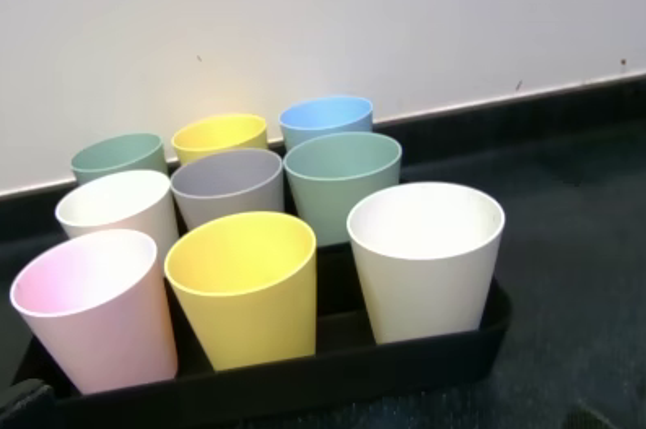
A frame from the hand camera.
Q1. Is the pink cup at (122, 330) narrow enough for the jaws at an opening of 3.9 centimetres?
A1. No

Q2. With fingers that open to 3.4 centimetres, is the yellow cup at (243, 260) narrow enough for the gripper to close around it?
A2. No

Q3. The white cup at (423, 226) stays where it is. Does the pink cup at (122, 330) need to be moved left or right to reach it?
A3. Right

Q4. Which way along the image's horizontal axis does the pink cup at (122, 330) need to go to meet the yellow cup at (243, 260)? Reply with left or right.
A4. Right

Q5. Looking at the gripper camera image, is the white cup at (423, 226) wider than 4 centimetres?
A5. Yes

